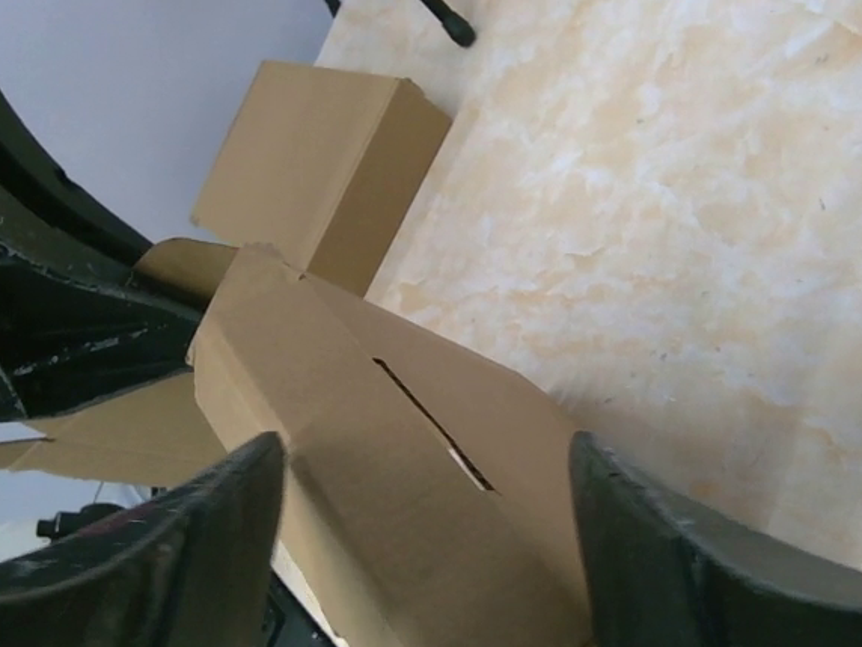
is the claw on the right of the cardboard at x=335, y=134? Answer: yes
Thinking about the plain brown corrugated paper box at x=437, y=561, would the cardboard at x=335, y=134 need to go farther away from the camera or closer to the camera to end up in the same spot? Answer: closer
In the image, to move the cardboard at x=335, y=134 to the plain brown corrugated paper box at x=437, y=561, is the direction down or up? Answer: down
